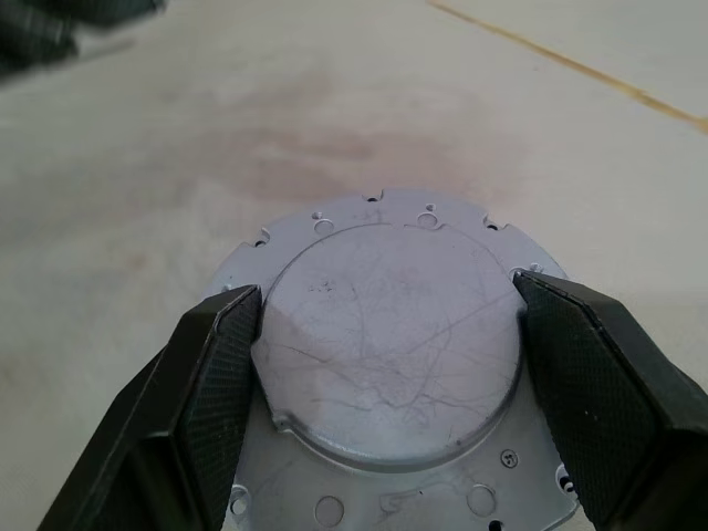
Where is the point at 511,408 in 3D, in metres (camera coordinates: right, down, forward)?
(0.032, 0.028, 0.084)

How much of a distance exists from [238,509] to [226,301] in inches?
1.48

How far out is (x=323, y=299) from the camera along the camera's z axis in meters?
0.098

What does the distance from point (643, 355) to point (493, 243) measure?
5.0 centimetres

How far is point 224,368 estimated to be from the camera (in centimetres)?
7.3

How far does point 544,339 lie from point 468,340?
15mm

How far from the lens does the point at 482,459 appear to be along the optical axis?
79mm

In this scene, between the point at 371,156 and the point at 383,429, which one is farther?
the point at 371,156

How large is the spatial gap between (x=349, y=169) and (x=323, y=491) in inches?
6.73

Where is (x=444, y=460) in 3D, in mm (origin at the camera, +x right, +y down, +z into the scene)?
(17, 35, 78)

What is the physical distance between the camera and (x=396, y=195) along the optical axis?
11.9 centimetres

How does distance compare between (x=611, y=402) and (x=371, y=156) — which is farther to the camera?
(x=371, y=156)

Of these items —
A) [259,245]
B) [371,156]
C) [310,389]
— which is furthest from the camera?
[371,156]

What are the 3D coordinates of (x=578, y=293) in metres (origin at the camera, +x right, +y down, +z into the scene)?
(0.042, 0.005, 0.080)

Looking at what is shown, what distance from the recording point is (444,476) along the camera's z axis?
77 millimetres

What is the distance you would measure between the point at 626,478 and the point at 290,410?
54mm

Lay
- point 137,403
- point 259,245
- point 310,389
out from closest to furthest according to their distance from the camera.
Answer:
point 137,403
point 310,389
point 259,245

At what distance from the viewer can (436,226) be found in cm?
11.1

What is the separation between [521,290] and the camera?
0.097m

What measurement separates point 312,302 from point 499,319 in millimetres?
40

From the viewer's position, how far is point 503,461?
0.258ft

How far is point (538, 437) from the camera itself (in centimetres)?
8.1
